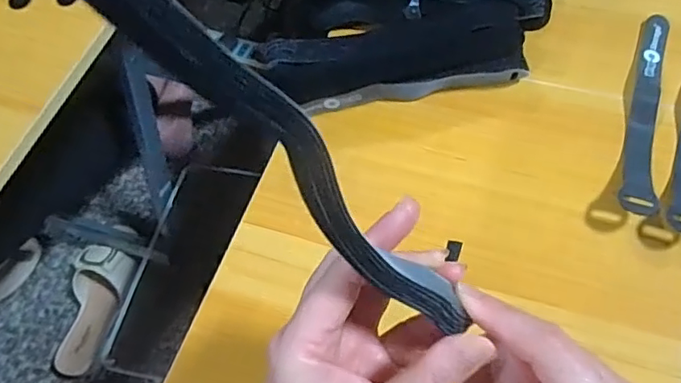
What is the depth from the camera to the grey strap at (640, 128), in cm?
42.9
